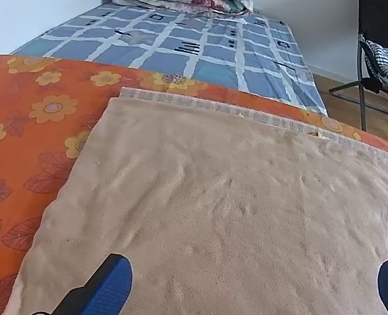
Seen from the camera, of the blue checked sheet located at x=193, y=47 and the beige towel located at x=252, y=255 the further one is the blue checked sheet.
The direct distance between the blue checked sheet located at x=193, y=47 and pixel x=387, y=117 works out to 1.400 m.
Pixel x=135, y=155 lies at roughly 0.452 m from the camera.
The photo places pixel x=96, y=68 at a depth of 0.690 m.
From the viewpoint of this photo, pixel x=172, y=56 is 0.875 m away.
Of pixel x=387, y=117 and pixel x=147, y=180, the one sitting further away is pixel x=387, y=117.
